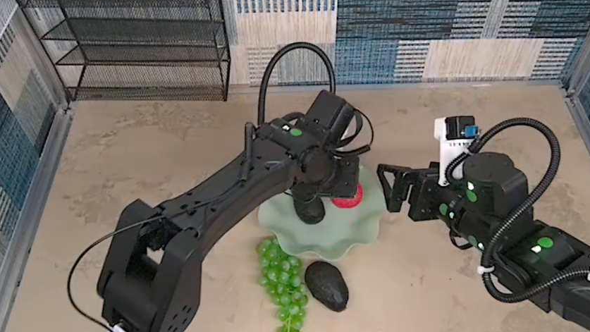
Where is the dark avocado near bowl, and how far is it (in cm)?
(325, 280), 88.5 cm
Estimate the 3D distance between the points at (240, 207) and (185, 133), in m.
0.601
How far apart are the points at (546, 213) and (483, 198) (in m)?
0.510
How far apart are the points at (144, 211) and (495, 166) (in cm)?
38.7
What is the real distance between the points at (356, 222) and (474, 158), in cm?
39.6
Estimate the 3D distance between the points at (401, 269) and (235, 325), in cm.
30.3
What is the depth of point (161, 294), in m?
0.518
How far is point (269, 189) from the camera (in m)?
0.639
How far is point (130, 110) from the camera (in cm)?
119.7
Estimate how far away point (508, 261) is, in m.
0.592
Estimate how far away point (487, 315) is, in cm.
89.9
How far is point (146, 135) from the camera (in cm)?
116.3
